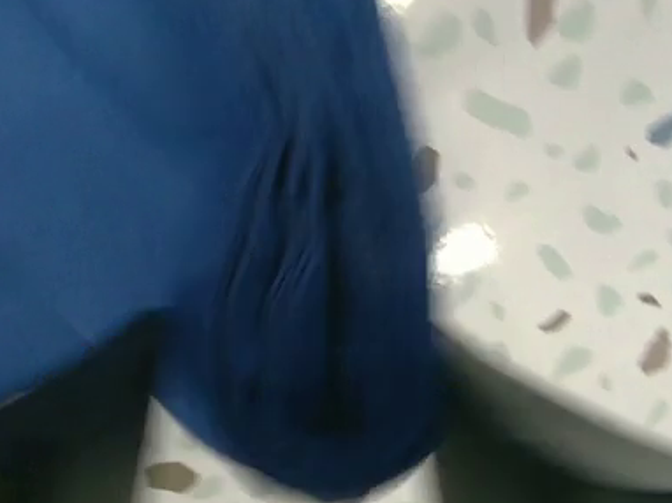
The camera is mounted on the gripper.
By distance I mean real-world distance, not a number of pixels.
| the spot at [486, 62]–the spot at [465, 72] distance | 0.01m. |
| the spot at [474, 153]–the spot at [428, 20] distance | 0.06m. |
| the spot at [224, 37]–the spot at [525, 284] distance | 0.17m. |
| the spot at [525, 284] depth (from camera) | 0.31m. |
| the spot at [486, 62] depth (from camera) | 0.29m. |
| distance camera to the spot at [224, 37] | 0.23m. |
